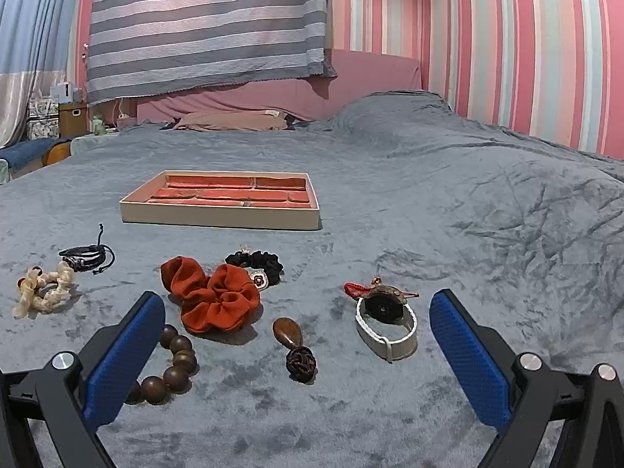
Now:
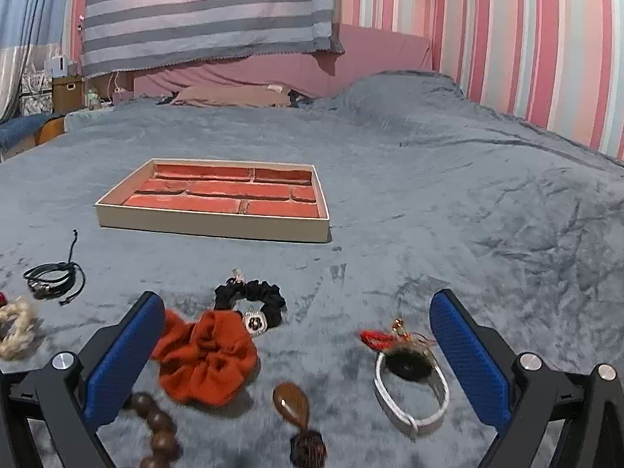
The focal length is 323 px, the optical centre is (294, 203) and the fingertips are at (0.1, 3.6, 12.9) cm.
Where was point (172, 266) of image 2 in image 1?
[188, 248]
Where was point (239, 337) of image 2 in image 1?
[246, 282]
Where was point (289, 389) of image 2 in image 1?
[287, 322]
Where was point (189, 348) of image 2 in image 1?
[206, 290]
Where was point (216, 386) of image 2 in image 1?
[228, 315]
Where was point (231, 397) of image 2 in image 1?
[240, 322]
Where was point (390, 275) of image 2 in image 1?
[372, 249]
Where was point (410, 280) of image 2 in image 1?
[388, 252]
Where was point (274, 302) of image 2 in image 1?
[274, 266]
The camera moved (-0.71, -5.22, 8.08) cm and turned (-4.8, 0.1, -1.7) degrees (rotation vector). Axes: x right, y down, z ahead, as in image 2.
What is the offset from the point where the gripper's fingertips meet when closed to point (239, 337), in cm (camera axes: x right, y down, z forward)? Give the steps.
Same point in image 1: (246, 282)
Lens distortion: too large to triangulate
Depth by eye ≈ 22.8 cm
Right of the camera ≈ -4.2 cm
Down from the camera ≈ 10.2 cm
From the fingertips = (right, down, depth) - fingertips = (-4.2, 10.2, 22.8) - (0.1, 3.6, 12.9) = (-4.3, 6.6, 9.9) cm
Would closing now pinch that exact spot? no
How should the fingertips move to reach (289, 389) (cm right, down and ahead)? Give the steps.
Same point in image 1: (287, 322)
Lens distortion: too large to triangulate
Depth by eye ≈ 20.9 cm
Right of the camera ≈ -0.3 cm
Down from the camera ≈ 13.6 cm
From the fingertips = (right, down, depth) - fingertips = (-0.3, 13.6, 20.9) - (0.1, 3.6, 12.9) = (-0.4, 10.0, 8.0) cm
Would closing now pinch that exact spot? no
